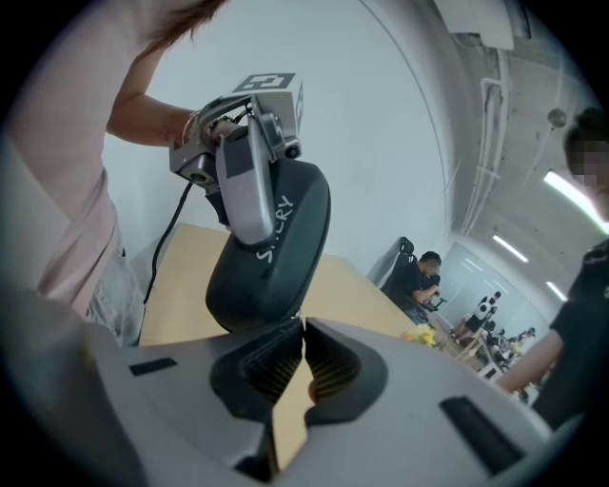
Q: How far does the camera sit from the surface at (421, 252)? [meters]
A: Approx. 2.114 meters.
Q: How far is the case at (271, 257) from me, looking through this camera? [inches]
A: Approx. 4.0 inches.
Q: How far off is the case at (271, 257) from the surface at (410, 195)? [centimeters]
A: Approx. 143.8 centimeters.
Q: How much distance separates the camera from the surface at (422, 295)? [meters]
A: Approx. 1.002 meters.
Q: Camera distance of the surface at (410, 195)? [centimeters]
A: Approx. 107.4 centimeters.
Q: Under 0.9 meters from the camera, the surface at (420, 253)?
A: No.
